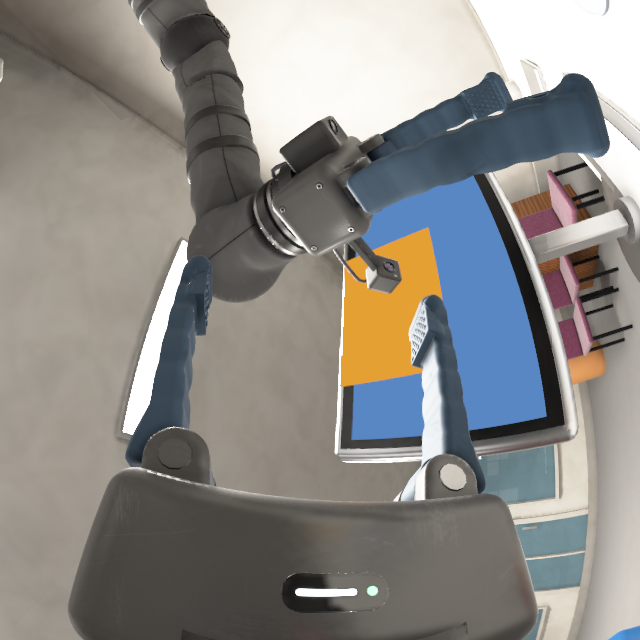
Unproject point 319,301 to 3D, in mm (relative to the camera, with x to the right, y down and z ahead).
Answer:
(-6, -228, 3639)

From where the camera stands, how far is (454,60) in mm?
1553

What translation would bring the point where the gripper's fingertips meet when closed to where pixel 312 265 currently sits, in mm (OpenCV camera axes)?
(-93, -680, 3548)

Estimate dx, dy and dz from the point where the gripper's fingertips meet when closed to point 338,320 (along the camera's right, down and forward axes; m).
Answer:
(0.244, 0.021, 3.684)

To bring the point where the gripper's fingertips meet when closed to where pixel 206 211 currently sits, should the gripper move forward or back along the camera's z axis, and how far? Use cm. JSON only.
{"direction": "forward", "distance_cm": 6.3}

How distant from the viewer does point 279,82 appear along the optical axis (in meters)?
1.922

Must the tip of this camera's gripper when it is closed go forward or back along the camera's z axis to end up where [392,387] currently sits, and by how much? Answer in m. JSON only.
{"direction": "forward", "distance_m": 0.398}

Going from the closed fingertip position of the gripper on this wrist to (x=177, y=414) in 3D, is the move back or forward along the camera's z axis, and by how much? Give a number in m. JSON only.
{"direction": "back", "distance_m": 0.099}

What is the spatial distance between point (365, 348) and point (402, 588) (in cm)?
62.8

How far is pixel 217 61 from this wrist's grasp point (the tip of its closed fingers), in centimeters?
32.0

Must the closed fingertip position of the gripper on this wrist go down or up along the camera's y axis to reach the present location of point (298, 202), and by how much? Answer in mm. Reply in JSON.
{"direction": "up", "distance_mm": 50}

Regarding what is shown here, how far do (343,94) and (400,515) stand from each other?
2.778m

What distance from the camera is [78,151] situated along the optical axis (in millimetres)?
1567

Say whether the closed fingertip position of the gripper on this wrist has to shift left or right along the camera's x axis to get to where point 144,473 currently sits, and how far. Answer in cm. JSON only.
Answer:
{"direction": "left", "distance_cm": 3.5}

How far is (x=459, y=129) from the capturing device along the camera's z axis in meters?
0.093

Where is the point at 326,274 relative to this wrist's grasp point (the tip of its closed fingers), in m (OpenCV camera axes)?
(0.089, -0.595, 3.748)

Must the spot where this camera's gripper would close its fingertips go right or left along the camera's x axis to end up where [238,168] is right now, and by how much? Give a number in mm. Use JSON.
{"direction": "left", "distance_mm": 70}

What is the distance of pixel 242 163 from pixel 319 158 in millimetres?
107

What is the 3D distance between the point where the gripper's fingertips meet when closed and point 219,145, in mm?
179

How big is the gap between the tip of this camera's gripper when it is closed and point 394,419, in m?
0.445
